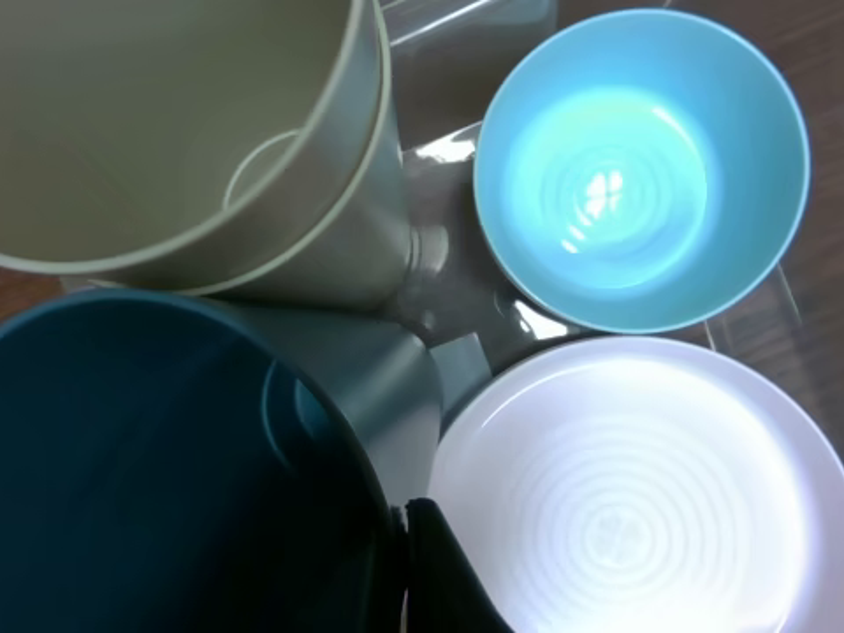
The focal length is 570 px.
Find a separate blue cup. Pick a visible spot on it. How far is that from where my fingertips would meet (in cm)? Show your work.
Where the fingertips would meet: pixel (394, 520), depth: about 9.5 cm
Separate blue cup: pixel (646, 159), depth: about 25.0 cm
Forward = object depth - fingertip depth = 25.0 - 9.5 = 15.5 cm
Right of the fingertips: about 10.9 cm
Down from the fingertips: about -10.4 cm
Total distance = sqrt(forward^2 + right^2 + down^2) = sqrt(15.5^2 + 10.9^2 + (-10.4)^2) = 21.6 cm
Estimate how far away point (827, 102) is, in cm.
26.9
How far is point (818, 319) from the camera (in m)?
0.270
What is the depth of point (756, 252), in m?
0.212
